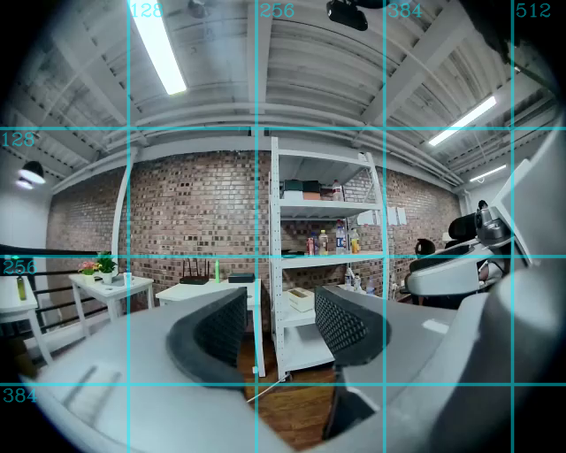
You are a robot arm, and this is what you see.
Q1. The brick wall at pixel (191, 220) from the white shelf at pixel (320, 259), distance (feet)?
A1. Approx. 5 ft.

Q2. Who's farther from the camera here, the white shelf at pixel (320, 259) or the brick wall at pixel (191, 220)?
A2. The brick wall.

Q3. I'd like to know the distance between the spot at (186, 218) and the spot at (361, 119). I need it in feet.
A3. Approx. 9 ft.

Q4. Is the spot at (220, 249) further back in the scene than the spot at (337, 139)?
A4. No.

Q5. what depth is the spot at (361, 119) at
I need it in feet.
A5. Approx. 5 ft.

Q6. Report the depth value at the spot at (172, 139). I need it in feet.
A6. Approx. 5 ft.

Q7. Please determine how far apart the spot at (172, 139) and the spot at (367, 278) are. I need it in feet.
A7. Approx. 11 ft.

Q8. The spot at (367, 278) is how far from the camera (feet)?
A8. Approx. 5 ft.

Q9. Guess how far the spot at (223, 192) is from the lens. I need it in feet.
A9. Approx. 5 ft.

